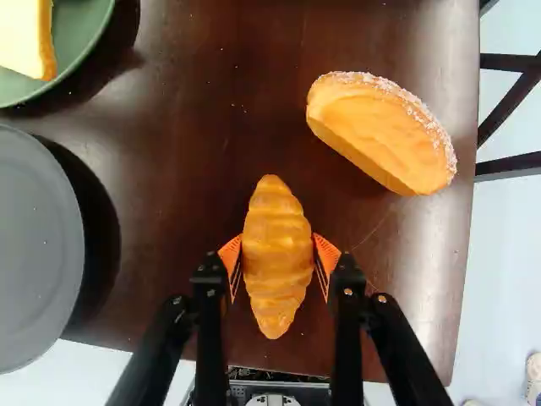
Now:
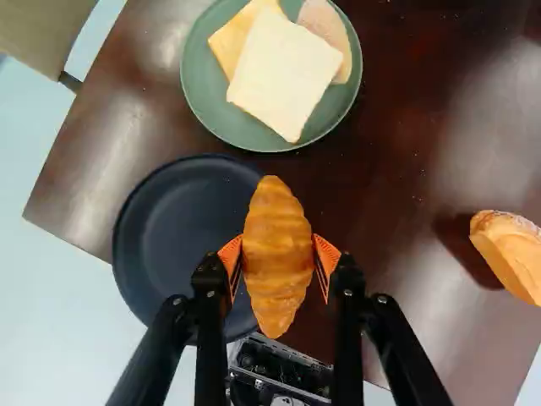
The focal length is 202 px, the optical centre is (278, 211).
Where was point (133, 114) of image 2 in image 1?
out of view
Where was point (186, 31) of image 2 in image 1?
out of view
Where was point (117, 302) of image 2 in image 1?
[81, 347]
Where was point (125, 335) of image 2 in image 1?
[100, 378]
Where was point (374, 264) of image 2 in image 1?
[204, 209]
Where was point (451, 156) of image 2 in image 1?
[270, 38]
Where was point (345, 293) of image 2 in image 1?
on the gripper
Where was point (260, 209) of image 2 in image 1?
moved
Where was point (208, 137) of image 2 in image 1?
out of view
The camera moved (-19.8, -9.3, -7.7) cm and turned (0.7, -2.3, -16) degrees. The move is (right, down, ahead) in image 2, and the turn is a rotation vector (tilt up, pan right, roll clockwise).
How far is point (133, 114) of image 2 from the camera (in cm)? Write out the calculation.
Same point in image 1: out of view, so can't triangulate
Depth by eye ≈ 30.2 cm
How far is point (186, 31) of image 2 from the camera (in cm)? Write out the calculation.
Same point in image 1: out of view, so can't triangulate
Depth by eye ≈ 30.5 cm
